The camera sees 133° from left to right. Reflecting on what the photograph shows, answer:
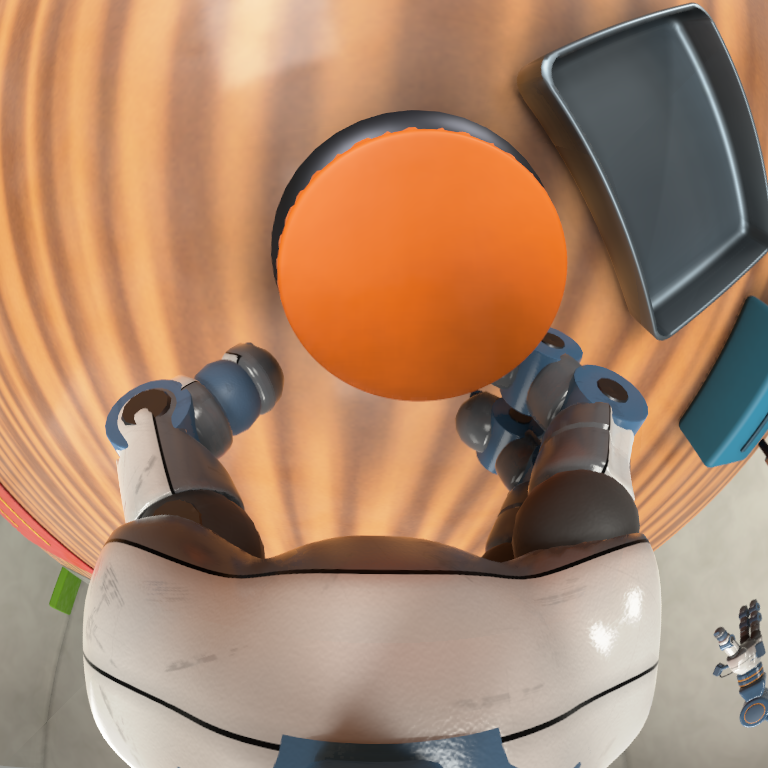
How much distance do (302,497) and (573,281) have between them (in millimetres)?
216

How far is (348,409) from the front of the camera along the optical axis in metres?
0.171

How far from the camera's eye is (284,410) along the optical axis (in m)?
0.171

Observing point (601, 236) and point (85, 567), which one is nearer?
point (601, 236)

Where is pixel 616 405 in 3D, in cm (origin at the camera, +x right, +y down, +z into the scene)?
(5.5, 0.5, 6.5)

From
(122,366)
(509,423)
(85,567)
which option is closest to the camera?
(509,423)

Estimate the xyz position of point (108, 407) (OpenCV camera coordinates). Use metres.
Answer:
(-0.188, 0.016, 0.170)

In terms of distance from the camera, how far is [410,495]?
0.730 ft

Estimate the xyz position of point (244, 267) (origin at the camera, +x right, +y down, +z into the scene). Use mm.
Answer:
(-57, -48, 122)

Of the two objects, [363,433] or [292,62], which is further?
[363,433]

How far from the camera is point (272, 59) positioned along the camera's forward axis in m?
0.071

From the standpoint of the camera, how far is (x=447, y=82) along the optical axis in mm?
79

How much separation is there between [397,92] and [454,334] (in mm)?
91

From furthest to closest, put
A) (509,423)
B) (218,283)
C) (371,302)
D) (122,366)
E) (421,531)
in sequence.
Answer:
1. (421,531)
2. (122,366)
3. (218,283)
4. (509,423)
5. (371,302)

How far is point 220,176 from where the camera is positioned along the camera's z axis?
0.320 ft

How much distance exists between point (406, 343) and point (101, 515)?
0.456 m

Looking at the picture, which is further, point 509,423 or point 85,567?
point 85,567

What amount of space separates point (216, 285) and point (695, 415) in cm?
31.4

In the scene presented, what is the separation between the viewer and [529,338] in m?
0.069

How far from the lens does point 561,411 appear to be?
0.071 meters

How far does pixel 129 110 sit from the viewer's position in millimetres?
72

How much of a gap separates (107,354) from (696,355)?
36.9 cm

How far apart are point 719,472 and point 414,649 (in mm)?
500
